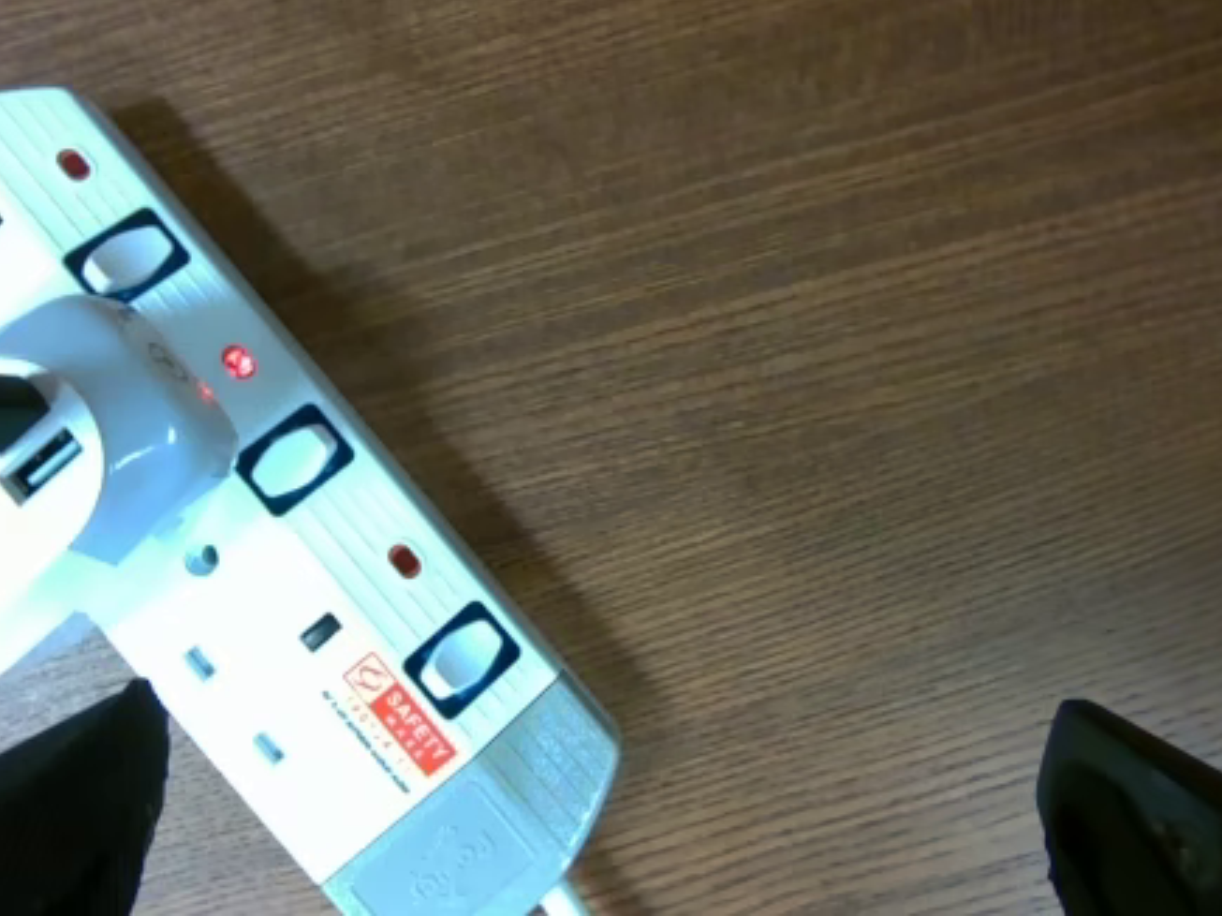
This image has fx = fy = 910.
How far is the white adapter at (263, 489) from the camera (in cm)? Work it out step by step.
True span ≈ 6.6 cm
Edge pixels: (102, 624), (355, 414)
Span in the image = √((355 − 102)² + (624 − 414)²) = 329 px
Depth = focal length × true span / span in the image = 910 × 6.6 / 329 = 18.3 cm
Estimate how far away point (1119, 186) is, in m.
0.213
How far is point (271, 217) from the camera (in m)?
0.212
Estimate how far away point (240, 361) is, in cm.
19.0
